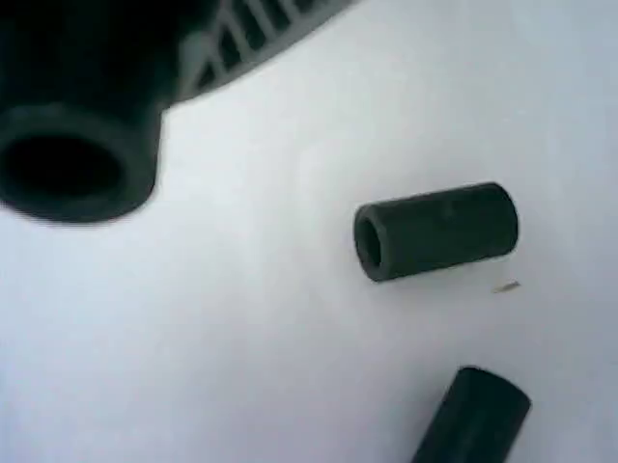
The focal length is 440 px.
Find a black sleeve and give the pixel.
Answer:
(72, 169)

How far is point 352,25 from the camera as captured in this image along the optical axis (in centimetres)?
20.7
